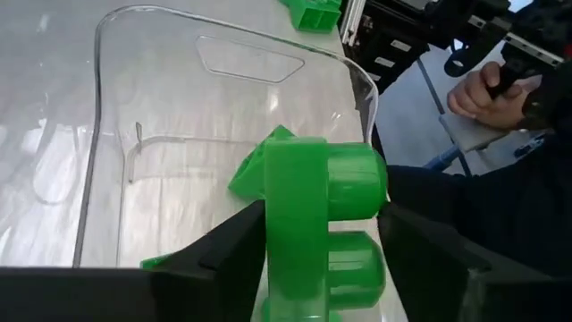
**Find the distance between the green block @ x=322, y=224 and the camera. Measure in millimetres. Roughly is fine. Leave out the unit.**
88

**How far away from the viewer does pixel x=138, y=172 sit in millimetres? Roughly is fine. Leave out the unit.**
217

**Along the viewing direction, how far away is pixel x=262, y=105 in millimetres? Roughly is fine. Leave out the unit.**
304

**how about pixel x=354, y=122, is it farther than 590 millimeters from the camera
(yes/no)**
no

**How far are pixel x=262, y=105 and the green block @ x=322, y=224 from each other in millimetres? Roughly is fine. Leave out the unit.**
233

